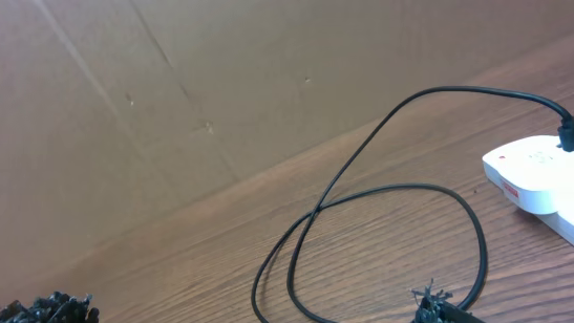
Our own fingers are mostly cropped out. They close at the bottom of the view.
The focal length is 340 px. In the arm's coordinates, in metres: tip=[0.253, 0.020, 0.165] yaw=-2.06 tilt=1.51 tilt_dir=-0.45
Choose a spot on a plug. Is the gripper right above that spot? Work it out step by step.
Plug: pixel (573, 134)
Where the gripper would land: below the image
Gap right in the image ≈ 0.195 m
Gap up in the image ≈ 0.162 m
Image right, in the arm's axes = (cos(yaw), sin(yaw)) = (cos(-2.06), sin(-2.06)) = (-0.470, -0.883)
Image up, in the arm's axes = (-sin(yaw), cos(yaw)) = (0.883, -0.470)
Move = gap right × image right + gap up × image up = 0.195 × (-0.470, -0.883) + 0.162 × (0.883, -0.470) = (0.051, -0.248) m
New position = tip + move = (0.253, 0.020) + (0.051, -0.248) = (0.304, -0.228) m
Length of the move = √(0.051² + (-0.248)²) = 0.253 m
Lined up (within 0.02 m)? 0.253 ≥ 0.02, so no
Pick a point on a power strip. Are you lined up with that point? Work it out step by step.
Power strip: pixel (540, 174)
Where the gripper would land: below the image
Gap right in the image ≈ 0.171 m
Gap up in the image ≈ 0.159 m
Image right, in the arm's axes = (cos(yaw), sin(yaw)) = (cos(-2.06), sin(-2.06)) = (-0.470, -0.883)
Image up, in the arm's axes = (-sin(yaw), cos(yaw)) = (0.883, -0.470)
Move = gap right × image right + gap up × image up = 0.171 × (-0.470, -0.883) + 0.159 × (0.883, -0.470) = (0.060, -0.226) m
New position = tip + move = (0.253, 0.020) + (0.060, -0.226) = (0.313, -0.206) m
Length of the move = √(0.060² + (-0.226)²) = 0.234 m
Lined up (within 0.02 m)? 0.234 ≥ 0.02, so no
